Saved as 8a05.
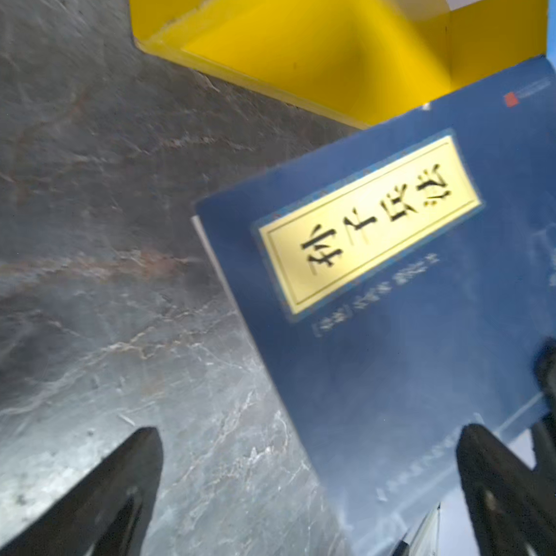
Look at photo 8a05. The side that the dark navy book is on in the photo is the right.
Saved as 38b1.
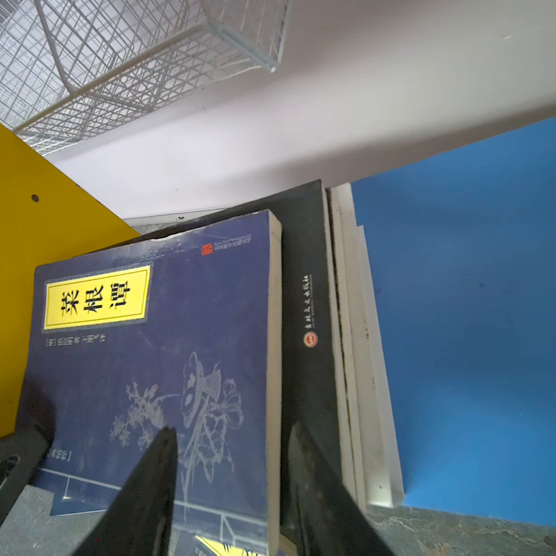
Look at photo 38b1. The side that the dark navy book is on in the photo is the left.
